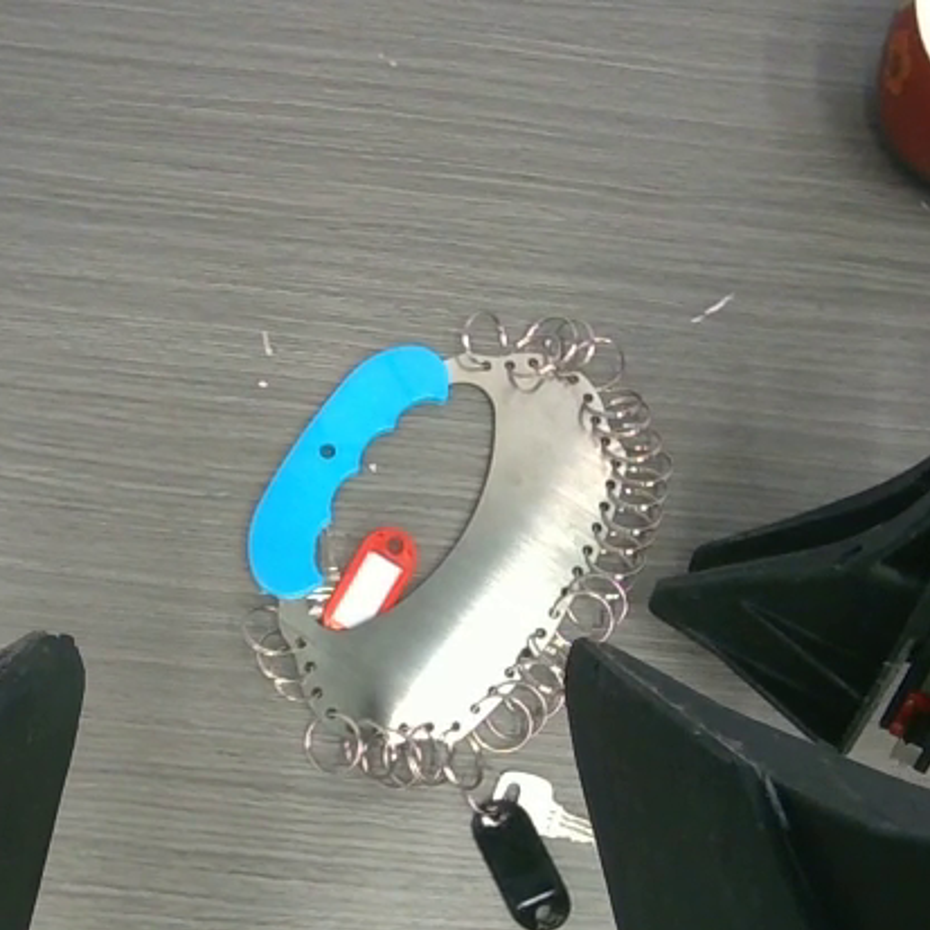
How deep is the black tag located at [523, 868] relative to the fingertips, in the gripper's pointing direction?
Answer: 3.1 centimeters
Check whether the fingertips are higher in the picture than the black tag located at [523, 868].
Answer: yes
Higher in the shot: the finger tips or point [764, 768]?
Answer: the finger tips
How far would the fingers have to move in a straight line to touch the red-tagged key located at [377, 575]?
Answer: 18.3 centimeters
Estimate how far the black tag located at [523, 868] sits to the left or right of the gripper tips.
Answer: right by 6.8 centimeters
